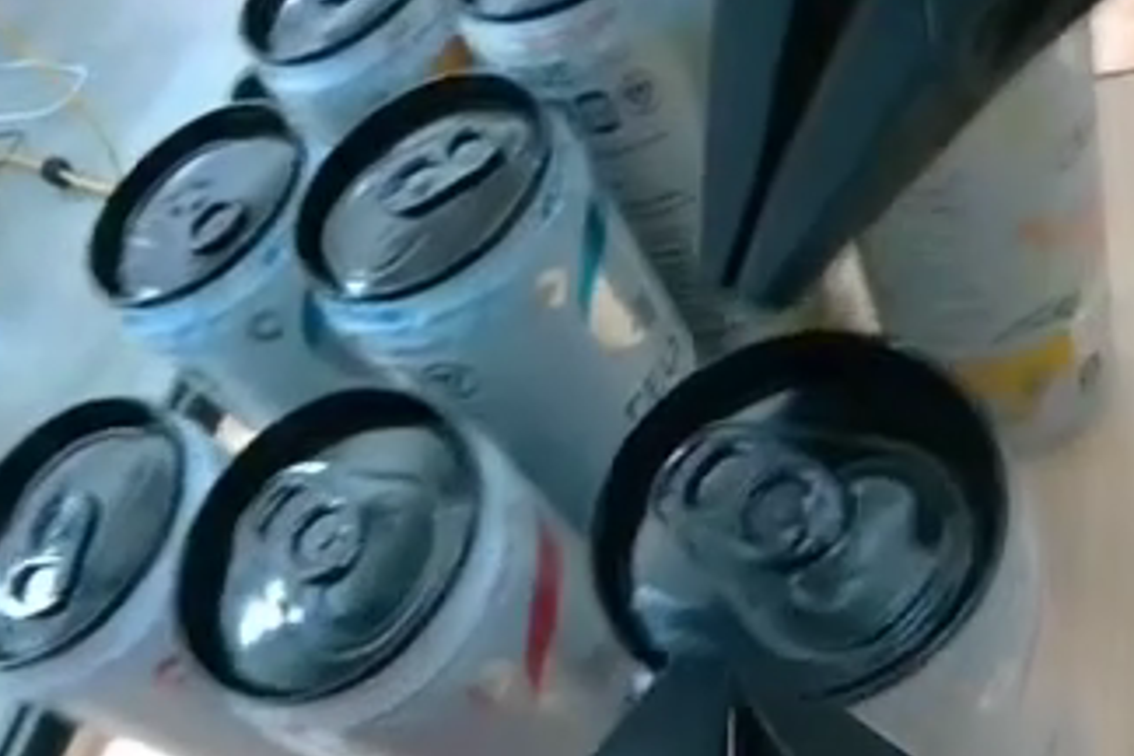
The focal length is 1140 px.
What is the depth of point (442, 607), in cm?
15.7
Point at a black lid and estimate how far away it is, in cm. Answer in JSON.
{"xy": [197, 204], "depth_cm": 23.3}
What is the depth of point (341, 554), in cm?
16.8
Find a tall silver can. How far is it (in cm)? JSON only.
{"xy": [351, 5], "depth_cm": 25.2}
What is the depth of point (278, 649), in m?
0.166
